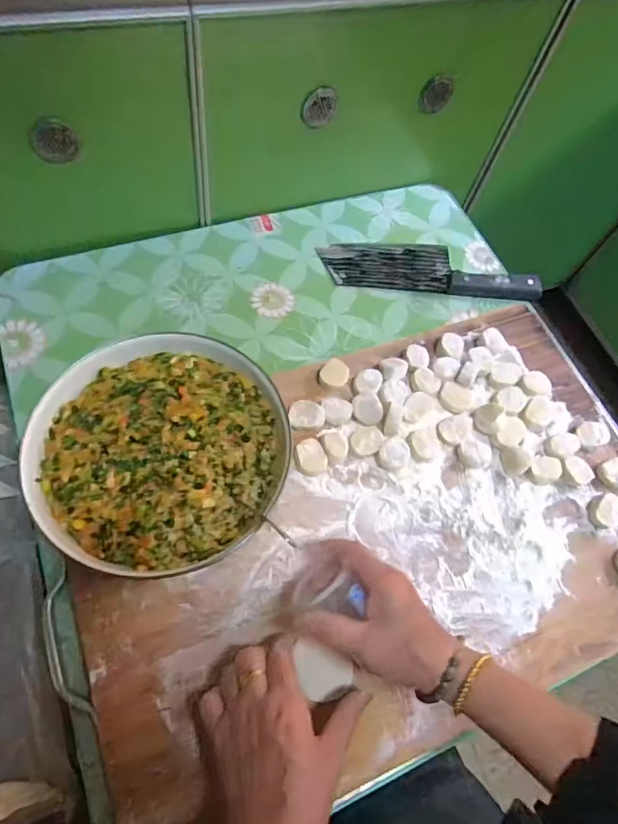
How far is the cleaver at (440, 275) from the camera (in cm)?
63.5
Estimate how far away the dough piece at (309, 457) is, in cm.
48.3
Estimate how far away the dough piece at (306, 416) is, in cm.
50.2
